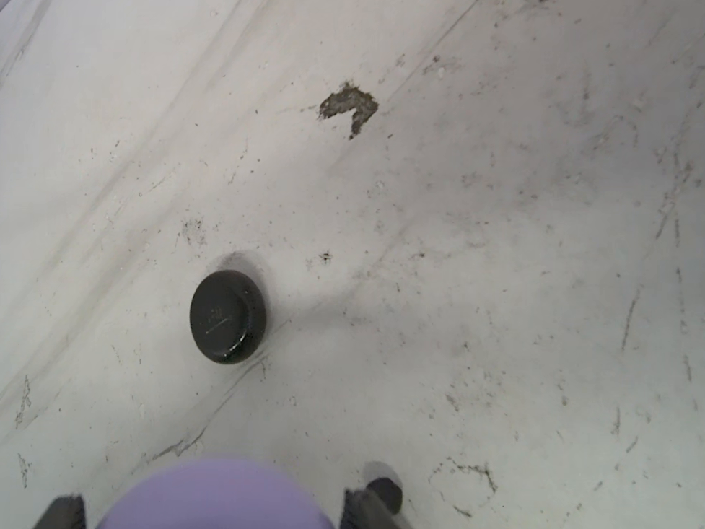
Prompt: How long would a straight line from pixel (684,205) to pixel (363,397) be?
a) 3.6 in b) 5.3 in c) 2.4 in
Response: b

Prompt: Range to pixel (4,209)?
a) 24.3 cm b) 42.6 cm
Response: b

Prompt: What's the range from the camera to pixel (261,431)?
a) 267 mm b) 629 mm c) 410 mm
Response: a

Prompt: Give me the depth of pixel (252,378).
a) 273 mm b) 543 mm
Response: a

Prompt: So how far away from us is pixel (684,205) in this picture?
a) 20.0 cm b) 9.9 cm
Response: a

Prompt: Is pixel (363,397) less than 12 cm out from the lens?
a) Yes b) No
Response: b

